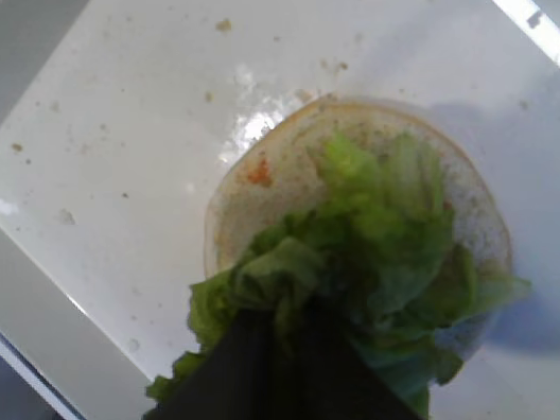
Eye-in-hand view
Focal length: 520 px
Judge whether the spot at pixel [378, 335] lies more than 0.26 m away from the camera. no
Estimate the distance from the camera to the spot at pixel [536, 76]. Answer in a sentence. The scene depth at the spot at pixel [536, 76] is 0.136 m.
Seen from the camera, which is farther off, the spot at pixel [529, 199] or the spot at pixel [175, 328]? Answer in a sentence. Looking at the spot at pixel [529, 199] and the spot at pixel [175, 328], the one further back is the spot at pixel [175, 328].
Judging from the image, how far is the spot at pixel [529, 199] from the spot at pixel [392, 21]? Reply in plain English. Straight-line distance, the spot at pixel [529, 199] to the spot at pixel [392, 21]: 0.063 m.
